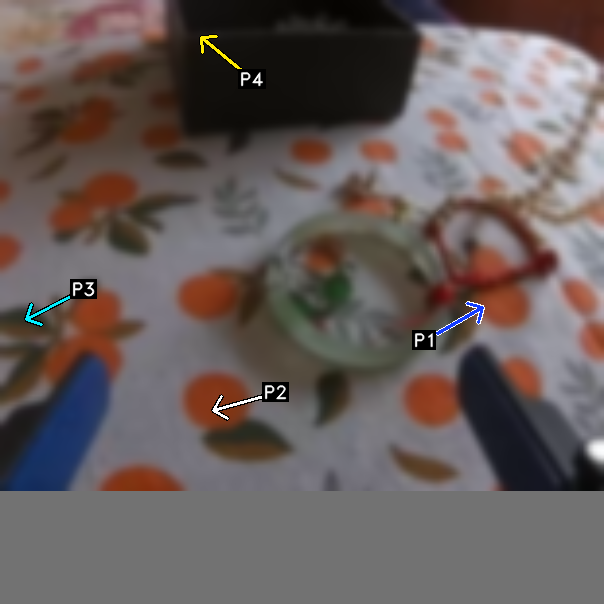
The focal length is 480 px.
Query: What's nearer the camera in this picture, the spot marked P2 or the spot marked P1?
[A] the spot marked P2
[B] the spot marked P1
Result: A
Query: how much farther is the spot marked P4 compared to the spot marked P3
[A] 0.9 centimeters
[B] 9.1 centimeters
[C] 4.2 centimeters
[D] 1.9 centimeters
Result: C
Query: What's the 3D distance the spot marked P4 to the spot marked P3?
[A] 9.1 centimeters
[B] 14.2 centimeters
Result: B
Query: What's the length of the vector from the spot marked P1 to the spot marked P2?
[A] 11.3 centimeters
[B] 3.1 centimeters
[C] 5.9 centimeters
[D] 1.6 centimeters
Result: A
